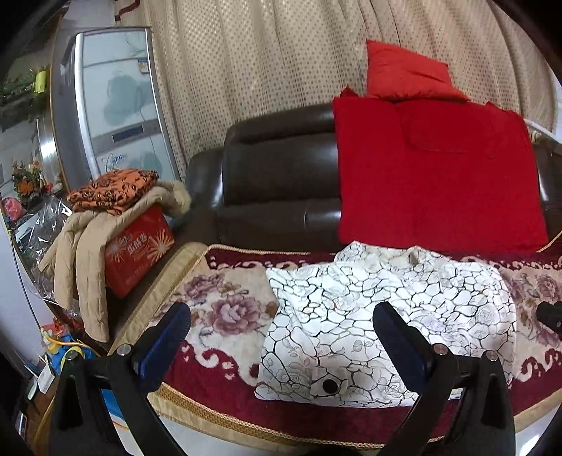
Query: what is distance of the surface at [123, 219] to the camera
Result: Maybe 43.3 centimetres.
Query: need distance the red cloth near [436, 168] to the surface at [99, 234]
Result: The distance is about 93.7 centimetres.
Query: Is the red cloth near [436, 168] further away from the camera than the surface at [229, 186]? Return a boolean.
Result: false
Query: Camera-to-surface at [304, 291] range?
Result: The depth is 39.6 centimetres.
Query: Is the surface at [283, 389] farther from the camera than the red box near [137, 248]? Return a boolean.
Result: false
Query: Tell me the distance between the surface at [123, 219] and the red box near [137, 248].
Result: The distance is about 12.4 centimetres.
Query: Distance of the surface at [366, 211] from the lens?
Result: The camera is 57.0 centimetres from the surface at [366, 211].
